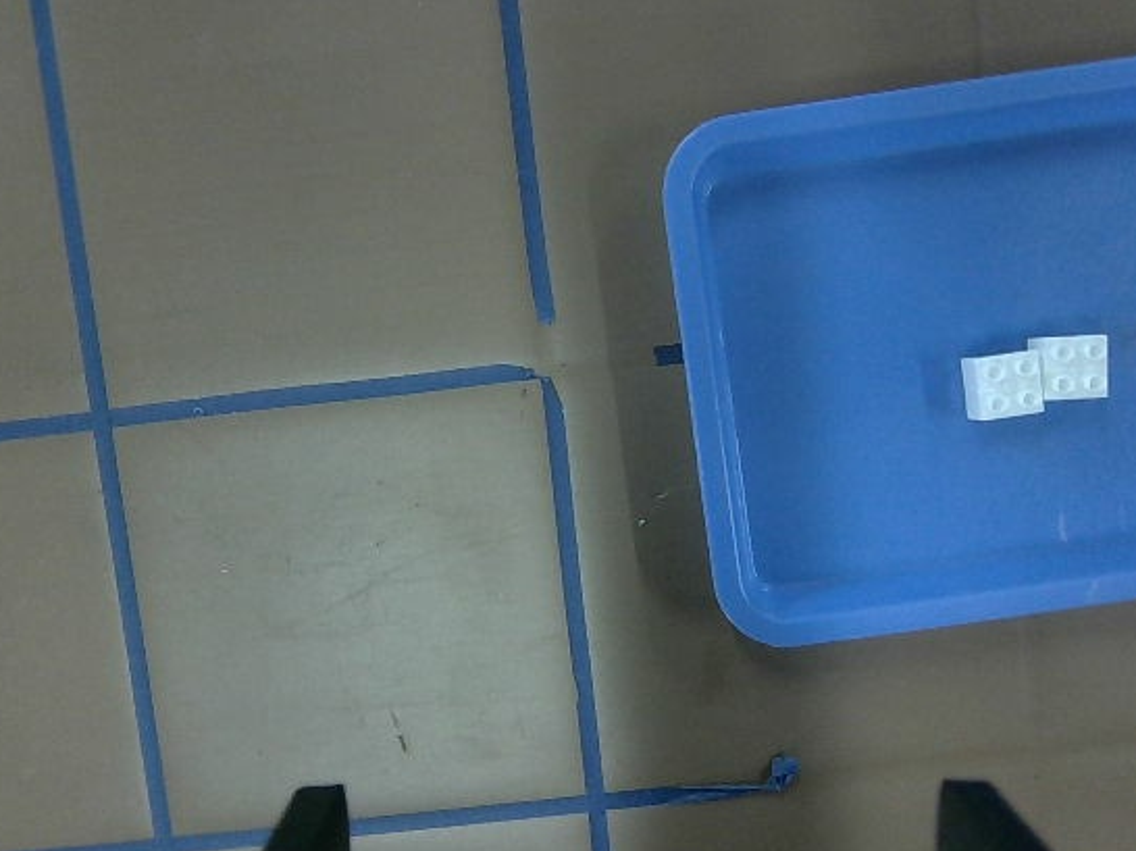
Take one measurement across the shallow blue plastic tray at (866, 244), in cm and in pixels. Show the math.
Physical size ≈ 26.3 cm
Edges: (942, 86), (1014, 614)
Size in pixels = sqrt((1014 - 942)^2 + (614 - 86)^2) = 533 px
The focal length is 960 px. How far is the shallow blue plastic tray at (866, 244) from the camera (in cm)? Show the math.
Distance = focal length * physical size / size in pixels = 960 * 26.3 / 533 = 47.4 cm
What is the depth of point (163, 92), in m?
0.501
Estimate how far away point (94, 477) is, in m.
0.519
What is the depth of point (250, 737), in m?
0.531
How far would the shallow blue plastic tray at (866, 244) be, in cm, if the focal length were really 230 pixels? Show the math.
Distance = focal length * physical size / size in pixels = 230 * 26.3 / 533 = 11.3 cm
